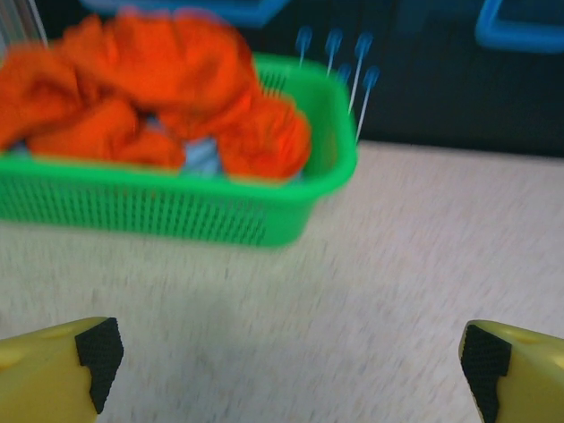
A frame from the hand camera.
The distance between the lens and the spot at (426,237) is 35.3 centimetres.
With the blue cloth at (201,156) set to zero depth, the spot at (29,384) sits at -26.3 centimetres.
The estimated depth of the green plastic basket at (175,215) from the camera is 27.6 centimetres.
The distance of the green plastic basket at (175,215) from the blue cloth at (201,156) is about 7.5 centimetres.
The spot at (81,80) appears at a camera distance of 28.3 centimetres.
